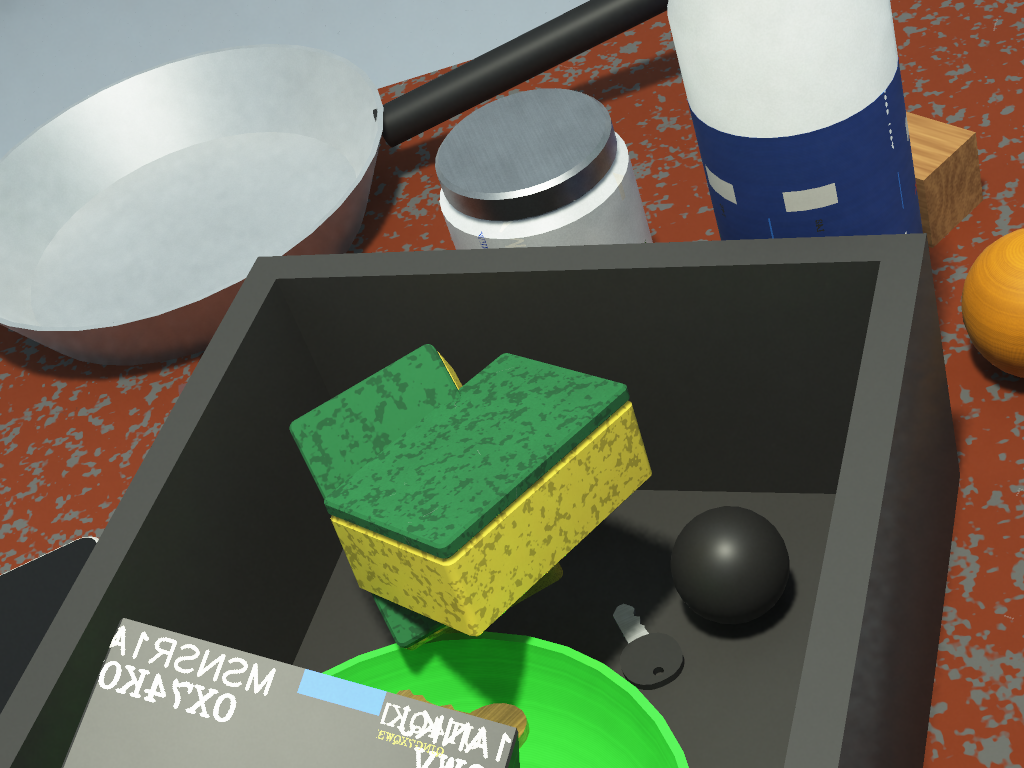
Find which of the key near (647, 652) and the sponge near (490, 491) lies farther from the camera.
Probably the key.
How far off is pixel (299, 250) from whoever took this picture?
Pixel (299, 250) sits about 82.4 cm away.
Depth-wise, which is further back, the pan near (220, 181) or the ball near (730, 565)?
The pan.
